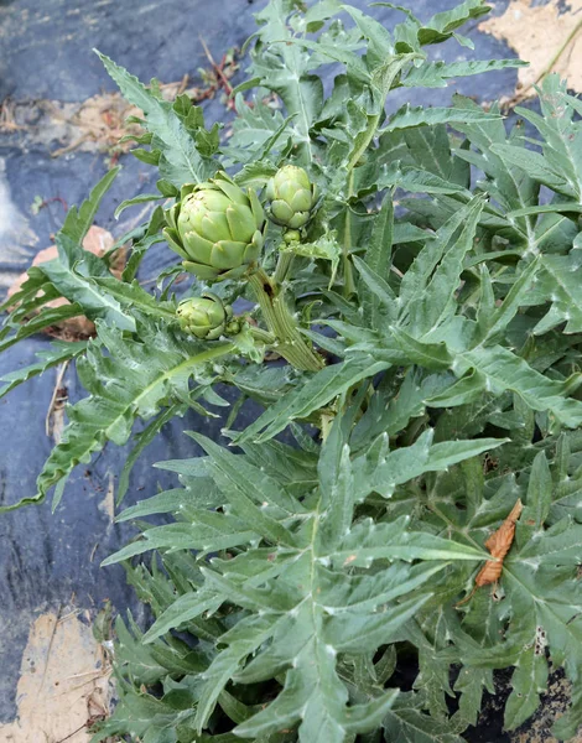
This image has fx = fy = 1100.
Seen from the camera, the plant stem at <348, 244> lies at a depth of 1.114 m.
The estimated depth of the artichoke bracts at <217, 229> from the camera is 0.915 m.
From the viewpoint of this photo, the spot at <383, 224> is 1.050 m away.
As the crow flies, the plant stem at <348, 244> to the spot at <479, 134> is 0.193 m.
